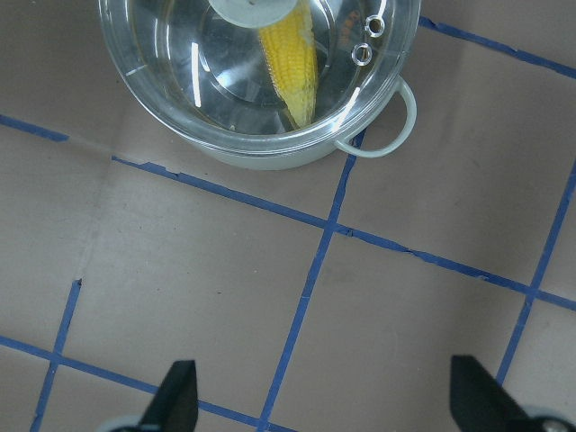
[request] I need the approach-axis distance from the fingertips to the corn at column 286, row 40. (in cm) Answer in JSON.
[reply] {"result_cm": 22.0}
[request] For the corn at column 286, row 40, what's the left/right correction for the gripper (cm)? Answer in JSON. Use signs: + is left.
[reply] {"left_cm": 1.5}
